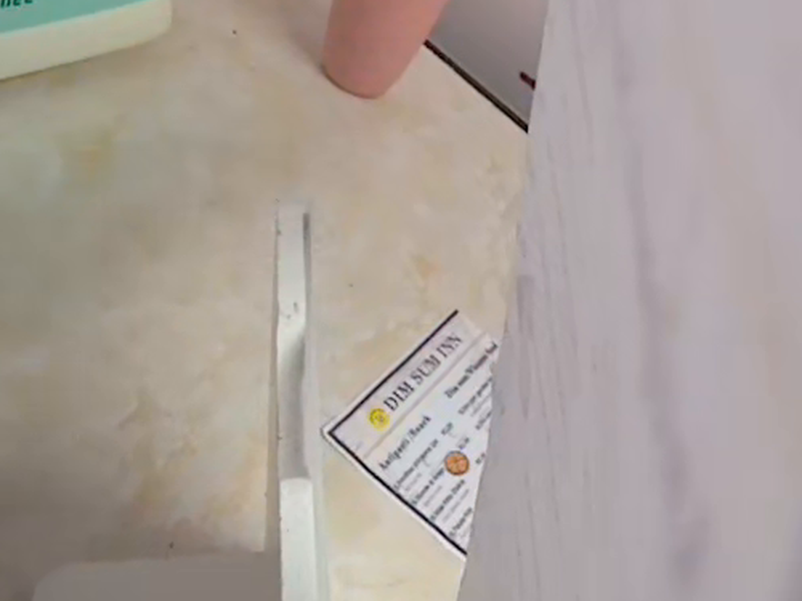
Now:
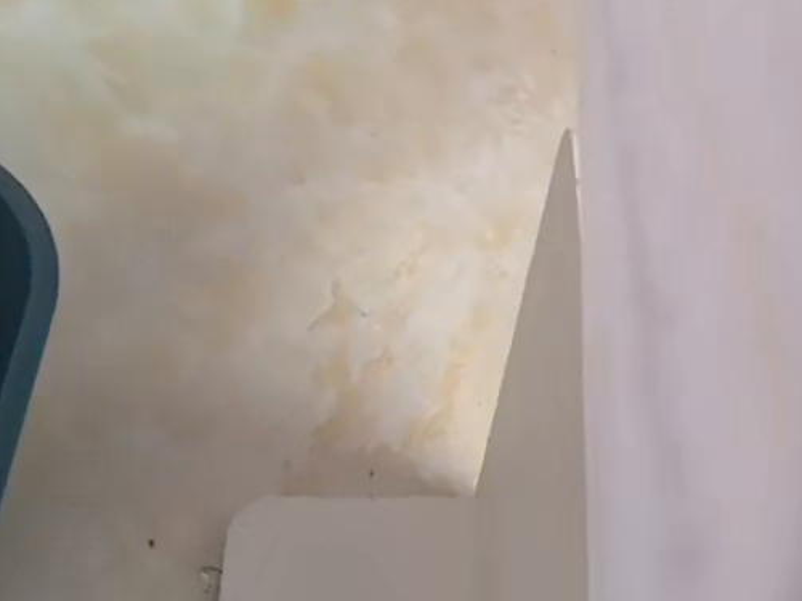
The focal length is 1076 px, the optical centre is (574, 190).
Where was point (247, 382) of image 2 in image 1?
[56, 472]
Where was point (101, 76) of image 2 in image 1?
out of view
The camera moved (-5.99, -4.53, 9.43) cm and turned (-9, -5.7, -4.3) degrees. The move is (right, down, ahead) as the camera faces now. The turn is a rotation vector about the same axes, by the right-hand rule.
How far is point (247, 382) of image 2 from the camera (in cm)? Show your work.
Match in image 1: (56, 472)
Lens distortion: small, but non-square pixels can throw off triangulation
Estimated depth ~ 41.5 cm
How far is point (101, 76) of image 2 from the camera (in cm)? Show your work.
Match in image 1: out of view, so can't triangulate
Estimated depth ~ 46.6 cm
